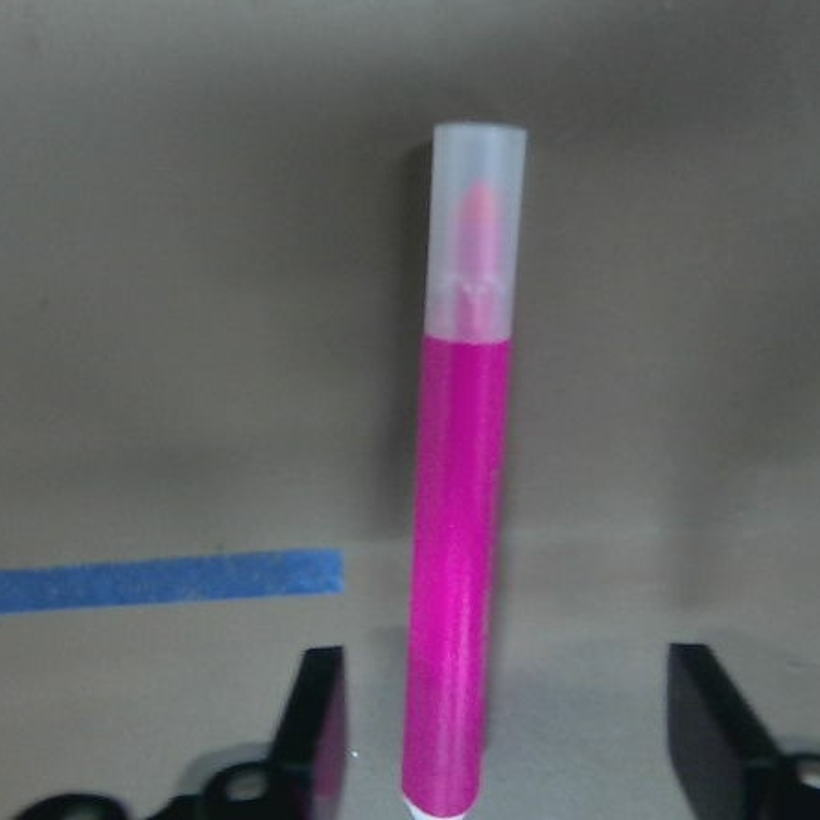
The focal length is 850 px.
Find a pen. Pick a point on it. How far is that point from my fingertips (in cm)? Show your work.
Where the fingertips would meet: at (504, 687), depth ≈ 16.0 cm
Pen: at (476, 155), depth ≈ 14.4 cm
Ahead = object depth - fingertip depth = 14.4 - 16.0 = -1.6 cm
Right of the fingertips ≈ -0.6 cm
Down from the fingertips ≈ -9.5 cm
Distance = sqrt(ahead^2 + right^2 + down^2) = sqrt((-1.6)^2 + (-0.6)^2 + (-9.5)^2) = 9.7 cm
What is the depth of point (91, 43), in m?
0.159
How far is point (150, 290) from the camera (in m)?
0.168
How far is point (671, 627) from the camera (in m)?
0.166
